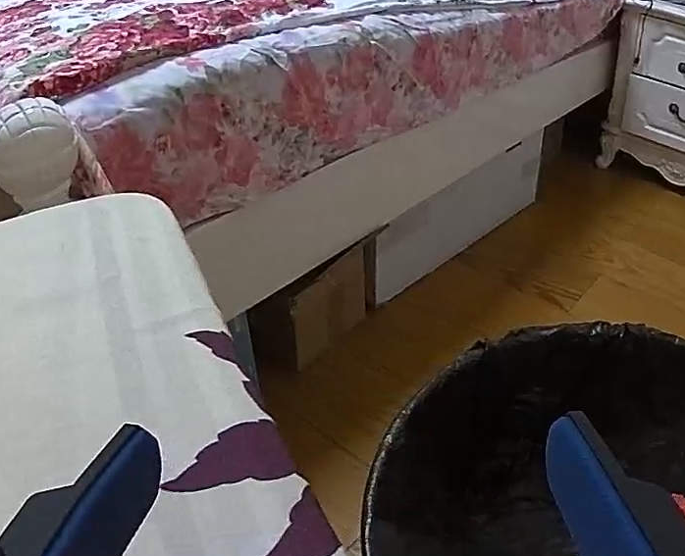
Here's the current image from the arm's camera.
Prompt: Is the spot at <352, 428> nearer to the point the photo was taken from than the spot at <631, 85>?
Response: Yes.

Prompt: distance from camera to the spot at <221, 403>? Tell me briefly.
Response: About 225 millimetres from the camera.

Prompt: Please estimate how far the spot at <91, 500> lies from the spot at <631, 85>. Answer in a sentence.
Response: It's about 1822 millimetres.

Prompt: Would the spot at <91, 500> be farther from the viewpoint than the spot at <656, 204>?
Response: No.

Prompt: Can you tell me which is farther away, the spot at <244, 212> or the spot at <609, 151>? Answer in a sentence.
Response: The spot at <609, 151> is more distant.

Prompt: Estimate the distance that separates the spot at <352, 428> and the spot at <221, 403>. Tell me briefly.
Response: ~801 millimetres

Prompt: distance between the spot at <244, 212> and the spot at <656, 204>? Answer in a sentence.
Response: The distance is about 1309 millimetres.

